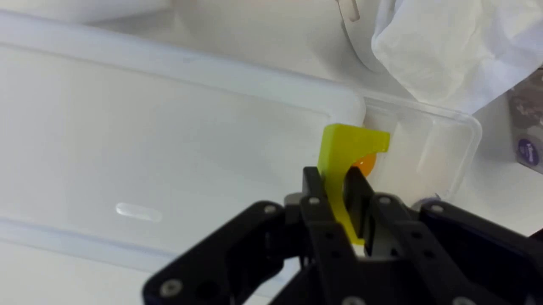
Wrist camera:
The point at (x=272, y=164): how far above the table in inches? Its height is 4.6 inches.
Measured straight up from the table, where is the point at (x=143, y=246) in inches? It's 4.6 inches up.
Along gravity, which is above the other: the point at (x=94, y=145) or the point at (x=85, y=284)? It's the point at (x=94, y=145).
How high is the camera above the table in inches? It's 14.0 inches up.
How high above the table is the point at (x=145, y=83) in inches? Its height is 4.6 inches.
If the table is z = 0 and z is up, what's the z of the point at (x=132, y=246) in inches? Its height is 4.6 inches.
